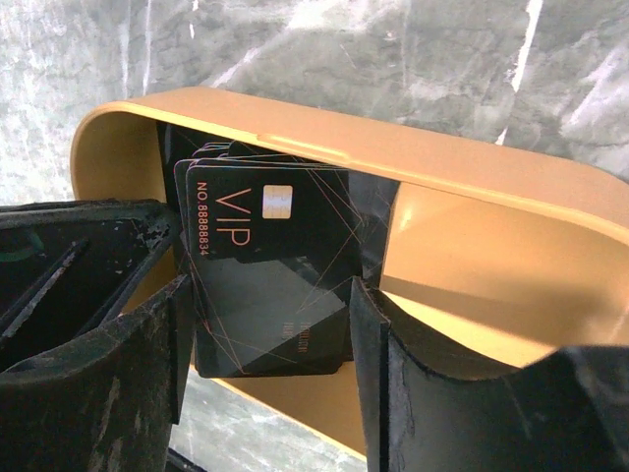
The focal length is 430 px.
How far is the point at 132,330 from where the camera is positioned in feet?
0.301

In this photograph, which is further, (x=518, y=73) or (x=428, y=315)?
(x=428, y=315)

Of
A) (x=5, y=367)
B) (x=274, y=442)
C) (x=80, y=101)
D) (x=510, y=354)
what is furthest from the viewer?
(x=274, y=442)

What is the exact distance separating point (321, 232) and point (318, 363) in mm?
52

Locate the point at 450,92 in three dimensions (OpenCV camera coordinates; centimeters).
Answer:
(3.9, -4.1, 12.3)

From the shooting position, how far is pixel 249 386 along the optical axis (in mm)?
153

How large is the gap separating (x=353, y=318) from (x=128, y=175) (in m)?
0.098

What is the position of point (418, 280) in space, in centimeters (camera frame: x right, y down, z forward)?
(3.5, 1.5, 14.5)

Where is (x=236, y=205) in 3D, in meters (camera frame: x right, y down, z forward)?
(-0.023, -0.009, 0.122)

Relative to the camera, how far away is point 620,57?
0.103 meters

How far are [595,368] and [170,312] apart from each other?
0.321 ft

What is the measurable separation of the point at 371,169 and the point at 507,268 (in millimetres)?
64

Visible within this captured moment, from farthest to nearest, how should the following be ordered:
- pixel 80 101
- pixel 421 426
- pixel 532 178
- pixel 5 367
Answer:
pixel 80 101
pixel 5 367
pixel 532 178
pixel 421 426

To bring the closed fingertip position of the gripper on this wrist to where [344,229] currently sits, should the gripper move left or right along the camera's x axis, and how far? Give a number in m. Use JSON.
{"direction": "right", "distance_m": 0.023}

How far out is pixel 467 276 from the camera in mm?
138

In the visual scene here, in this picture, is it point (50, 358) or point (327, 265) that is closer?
point (50, 358)

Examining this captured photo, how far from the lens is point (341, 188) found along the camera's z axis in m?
0.126

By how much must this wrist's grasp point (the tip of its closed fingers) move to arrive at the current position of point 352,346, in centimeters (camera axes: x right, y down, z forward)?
(2.7, 2.2, 0.5)

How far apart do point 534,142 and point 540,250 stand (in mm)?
31

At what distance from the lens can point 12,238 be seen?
0.123 metres

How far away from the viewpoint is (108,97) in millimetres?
187

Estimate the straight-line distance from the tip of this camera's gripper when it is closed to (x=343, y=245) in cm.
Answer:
3.0

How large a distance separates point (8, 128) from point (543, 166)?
0.271 m

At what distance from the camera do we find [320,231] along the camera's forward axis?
131 millimetres

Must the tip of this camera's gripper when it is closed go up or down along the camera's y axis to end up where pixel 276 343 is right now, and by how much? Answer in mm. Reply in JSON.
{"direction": "down", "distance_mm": 19}

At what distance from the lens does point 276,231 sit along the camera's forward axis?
0.129 meters

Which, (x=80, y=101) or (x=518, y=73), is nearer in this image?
(x=518, y=73)
